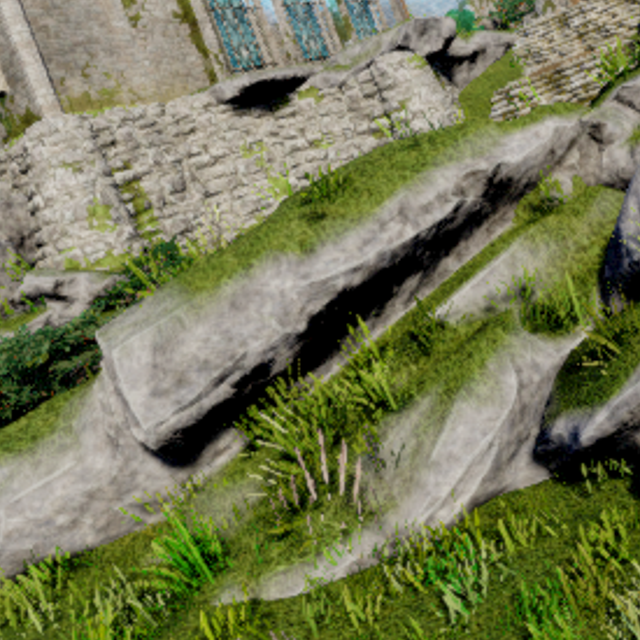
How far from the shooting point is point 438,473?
7.78 metres

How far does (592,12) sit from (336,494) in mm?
19548

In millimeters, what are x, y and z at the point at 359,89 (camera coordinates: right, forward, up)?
(1083, 19549, 6229)

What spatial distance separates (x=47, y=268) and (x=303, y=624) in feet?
37.2

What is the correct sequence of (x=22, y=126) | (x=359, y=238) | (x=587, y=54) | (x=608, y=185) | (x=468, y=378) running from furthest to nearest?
1. (x=587, y=54)
2. (x=22, y=126)
3. (x=608, y=185)
4. (x=359, y=238)
5. (x=468, y=378)

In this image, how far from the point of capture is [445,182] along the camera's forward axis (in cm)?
927

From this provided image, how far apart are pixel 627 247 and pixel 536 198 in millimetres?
2546

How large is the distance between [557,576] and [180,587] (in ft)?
12.8

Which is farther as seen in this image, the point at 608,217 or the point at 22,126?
the point at 22,126

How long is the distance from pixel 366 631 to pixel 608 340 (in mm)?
3403

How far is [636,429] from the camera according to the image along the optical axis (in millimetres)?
6695

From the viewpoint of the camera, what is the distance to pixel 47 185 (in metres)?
17.4

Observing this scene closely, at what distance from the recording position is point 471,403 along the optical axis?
306 inches

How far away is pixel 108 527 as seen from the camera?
9.85m

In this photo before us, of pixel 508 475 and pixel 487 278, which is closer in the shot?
pixel 508 475

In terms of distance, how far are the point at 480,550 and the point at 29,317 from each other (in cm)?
1145

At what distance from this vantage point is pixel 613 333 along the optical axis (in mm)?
6706

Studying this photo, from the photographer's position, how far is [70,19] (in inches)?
734

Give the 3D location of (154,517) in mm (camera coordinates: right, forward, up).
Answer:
(-1804, 9801, -2215)

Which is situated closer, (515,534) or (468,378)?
(515,534)

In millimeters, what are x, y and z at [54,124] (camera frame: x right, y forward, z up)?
(-5724, 17512, 4460)

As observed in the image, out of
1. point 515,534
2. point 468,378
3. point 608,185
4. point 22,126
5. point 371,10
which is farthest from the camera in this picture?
point 371,10

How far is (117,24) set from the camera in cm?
1946
